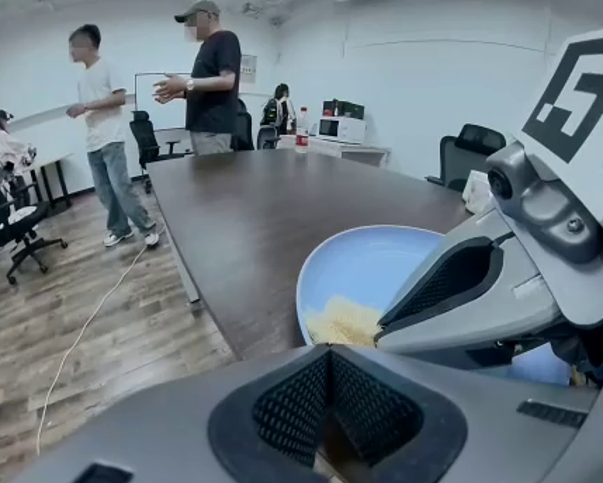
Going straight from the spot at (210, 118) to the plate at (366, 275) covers 142.1 cm.
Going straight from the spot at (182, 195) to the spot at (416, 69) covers 322.8 cm.
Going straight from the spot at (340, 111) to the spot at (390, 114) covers 85.6 cm.
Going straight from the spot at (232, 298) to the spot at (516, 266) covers 20.6 cm.
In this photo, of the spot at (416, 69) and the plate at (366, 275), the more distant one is the spot at (416, 69).
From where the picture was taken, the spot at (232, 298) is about 19.1 cm away.
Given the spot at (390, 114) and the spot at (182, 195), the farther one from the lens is the spot at (390, 114).
